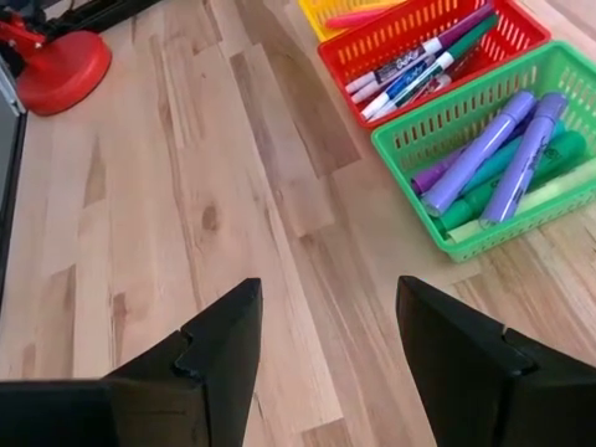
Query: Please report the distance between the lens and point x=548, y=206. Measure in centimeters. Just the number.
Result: 23.8
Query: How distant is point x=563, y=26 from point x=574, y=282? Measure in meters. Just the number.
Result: 0.245
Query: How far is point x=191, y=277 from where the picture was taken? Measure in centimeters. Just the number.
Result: 36.1
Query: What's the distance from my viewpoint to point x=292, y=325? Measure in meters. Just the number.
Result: 0.311
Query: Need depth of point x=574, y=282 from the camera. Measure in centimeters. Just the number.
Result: 26.3
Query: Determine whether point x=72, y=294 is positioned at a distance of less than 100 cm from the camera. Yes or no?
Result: Yes
